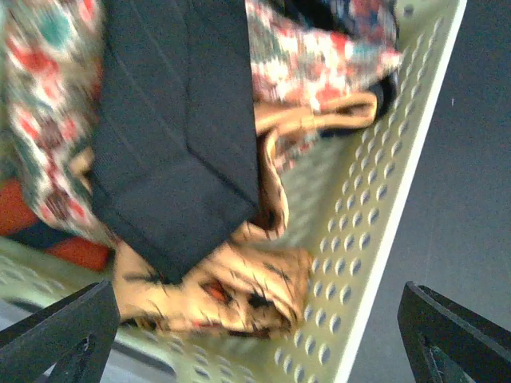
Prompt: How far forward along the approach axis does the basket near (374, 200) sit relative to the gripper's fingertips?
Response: 4 inches along the approach axis.

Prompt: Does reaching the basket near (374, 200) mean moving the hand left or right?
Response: Easy: right.

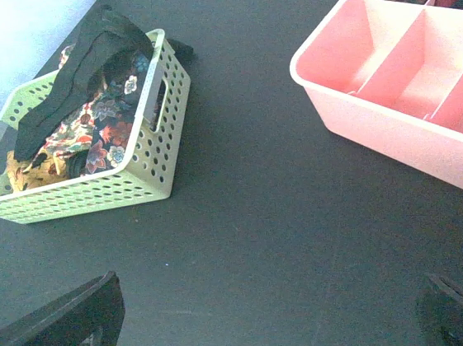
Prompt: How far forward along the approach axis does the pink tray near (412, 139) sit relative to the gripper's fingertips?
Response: 6 inches along the approach axis.

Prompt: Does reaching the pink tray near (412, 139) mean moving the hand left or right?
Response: Easy: right.

